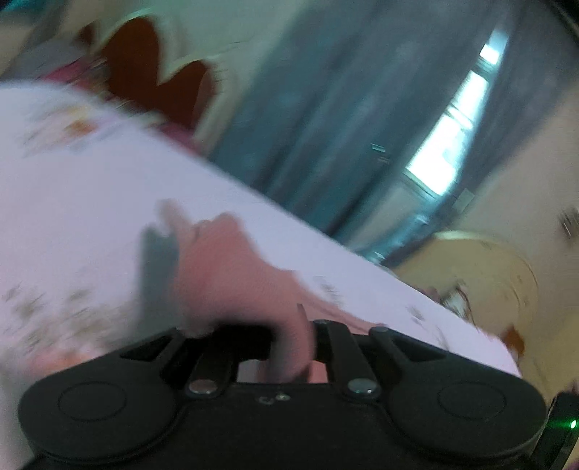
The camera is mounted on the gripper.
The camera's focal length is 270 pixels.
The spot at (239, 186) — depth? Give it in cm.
51.7 cm
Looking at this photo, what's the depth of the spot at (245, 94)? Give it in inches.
47.5 in
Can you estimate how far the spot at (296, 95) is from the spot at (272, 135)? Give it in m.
0.225 m
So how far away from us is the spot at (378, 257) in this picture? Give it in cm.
134.3 cm
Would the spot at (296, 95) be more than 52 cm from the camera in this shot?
Yep
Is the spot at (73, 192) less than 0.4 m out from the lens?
Yep
